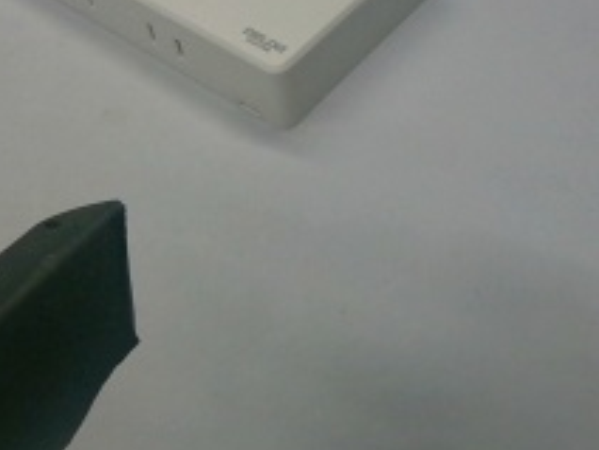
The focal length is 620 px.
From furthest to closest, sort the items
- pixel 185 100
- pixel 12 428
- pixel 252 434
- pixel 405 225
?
pixel 185 100
pixel 405 225
pixel 252 434
pixel 12 428

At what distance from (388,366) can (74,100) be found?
0.433 ft

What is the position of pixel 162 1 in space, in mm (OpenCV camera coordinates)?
(-42, -69, 189)

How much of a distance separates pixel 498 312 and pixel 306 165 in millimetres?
68

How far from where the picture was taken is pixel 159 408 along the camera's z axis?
14.8 cm

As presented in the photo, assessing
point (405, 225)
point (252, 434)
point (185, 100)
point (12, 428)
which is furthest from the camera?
point (185, 100)

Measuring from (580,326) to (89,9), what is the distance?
18.9 centimetres

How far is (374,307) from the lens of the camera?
15.7 centimetres

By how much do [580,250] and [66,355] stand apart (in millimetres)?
132

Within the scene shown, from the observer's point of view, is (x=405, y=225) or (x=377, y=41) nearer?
(x=405, y=225)

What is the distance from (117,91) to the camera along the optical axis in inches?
8.02

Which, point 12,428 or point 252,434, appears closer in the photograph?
point 12,428

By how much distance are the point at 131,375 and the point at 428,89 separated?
121 mm

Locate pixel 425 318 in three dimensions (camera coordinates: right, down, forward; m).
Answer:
(0.032, 0.023, 0.154)

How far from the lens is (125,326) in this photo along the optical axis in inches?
3.65

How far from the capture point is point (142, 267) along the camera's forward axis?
0.168 meters

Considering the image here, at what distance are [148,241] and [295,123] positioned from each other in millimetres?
56

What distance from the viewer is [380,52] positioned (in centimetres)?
20.5

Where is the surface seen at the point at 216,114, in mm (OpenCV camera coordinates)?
(-26, -35, 195)

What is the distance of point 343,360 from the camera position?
0.493 ft

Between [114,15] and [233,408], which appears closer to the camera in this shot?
[233,408]

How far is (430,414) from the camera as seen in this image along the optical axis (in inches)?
5.58

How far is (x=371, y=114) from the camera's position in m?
0.190
